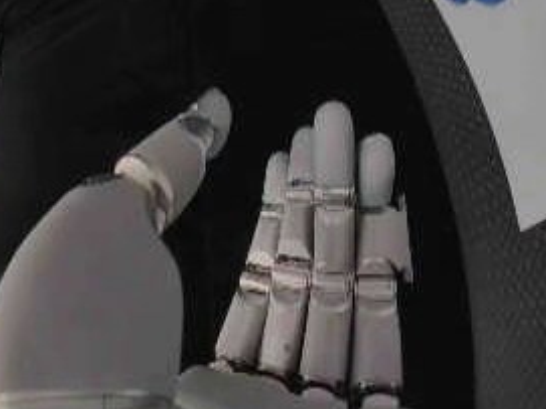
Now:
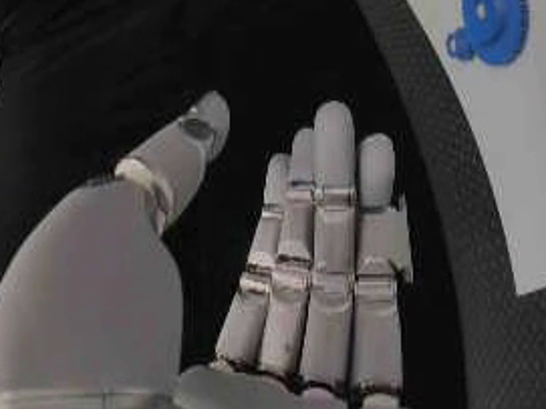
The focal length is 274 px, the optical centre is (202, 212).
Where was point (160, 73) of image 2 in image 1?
[162, 44]
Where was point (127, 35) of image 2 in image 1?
[129, 8]
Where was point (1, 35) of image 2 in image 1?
[1, 16]
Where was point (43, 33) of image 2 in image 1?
[43, 13]
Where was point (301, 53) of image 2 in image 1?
[303, 19]
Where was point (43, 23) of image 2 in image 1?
[43, 3]
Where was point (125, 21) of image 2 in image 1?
out of view
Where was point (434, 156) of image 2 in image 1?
[435, 103]
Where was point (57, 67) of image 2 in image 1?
[59, 45]
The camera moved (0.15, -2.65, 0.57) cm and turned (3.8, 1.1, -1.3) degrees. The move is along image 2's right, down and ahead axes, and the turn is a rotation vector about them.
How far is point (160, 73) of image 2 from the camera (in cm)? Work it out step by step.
Match in image 1: (162, 44)
Lens distortion: too large to triangulate
Estimated depth ~ 91.7 cm
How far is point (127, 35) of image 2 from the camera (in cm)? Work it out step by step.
Match in image 1: (129, 8)
Lens distortion: too large to triangulate
Estimated depth ~ 104.1 cm
